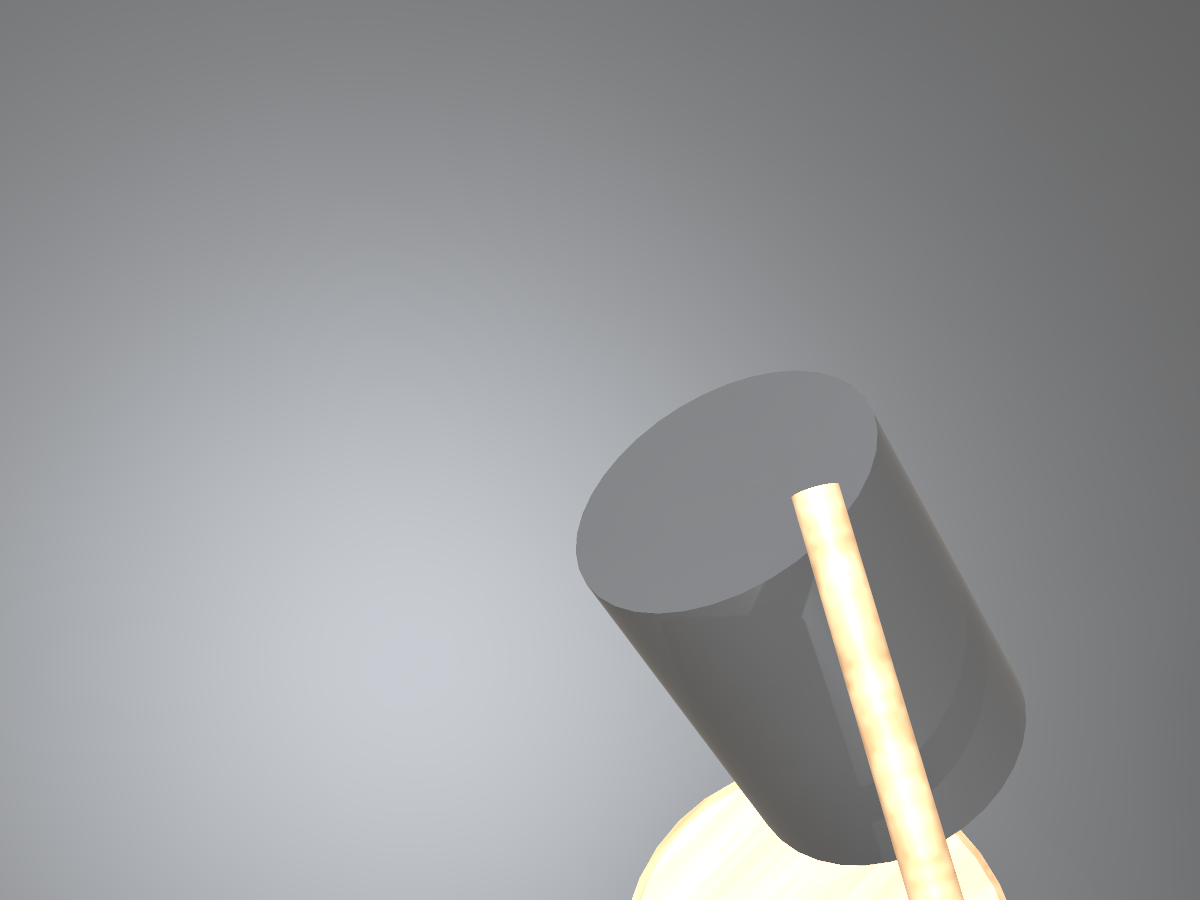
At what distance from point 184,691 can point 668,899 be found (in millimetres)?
189

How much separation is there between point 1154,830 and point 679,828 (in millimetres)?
165

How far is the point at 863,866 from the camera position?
0.479m

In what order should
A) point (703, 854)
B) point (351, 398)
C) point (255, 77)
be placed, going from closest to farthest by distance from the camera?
point (703, 854) < point (351, 398) < point (255, 77)

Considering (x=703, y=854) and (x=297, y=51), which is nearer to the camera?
(x=703, y=854)

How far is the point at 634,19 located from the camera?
60.3 centimetres

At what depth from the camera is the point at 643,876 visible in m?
0.482

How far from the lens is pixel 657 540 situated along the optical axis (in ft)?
1.046

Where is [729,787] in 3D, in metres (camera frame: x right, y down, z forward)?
(0.045, 0.116, 0.490)

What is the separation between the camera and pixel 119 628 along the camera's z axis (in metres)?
0.526

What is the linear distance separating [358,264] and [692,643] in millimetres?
313

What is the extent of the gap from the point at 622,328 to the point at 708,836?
196mm

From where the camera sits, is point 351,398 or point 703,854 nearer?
point 703,854

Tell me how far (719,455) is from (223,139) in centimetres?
34.3

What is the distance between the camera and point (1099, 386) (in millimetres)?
545

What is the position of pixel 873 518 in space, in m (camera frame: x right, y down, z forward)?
(0.057, 0.014, 0.299)

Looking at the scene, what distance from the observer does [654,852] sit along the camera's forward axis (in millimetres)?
485

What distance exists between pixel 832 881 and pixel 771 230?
250 millimetres

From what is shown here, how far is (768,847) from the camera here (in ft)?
1.580

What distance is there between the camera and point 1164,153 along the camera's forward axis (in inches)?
22.67

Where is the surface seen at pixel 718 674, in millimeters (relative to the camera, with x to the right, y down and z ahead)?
(26, 49, 309)

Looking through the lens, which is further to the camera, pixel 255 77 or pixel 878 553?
pixel 255 77

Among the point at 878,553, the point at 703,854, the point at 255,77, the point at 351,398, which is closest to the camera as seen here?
the point at 878,553
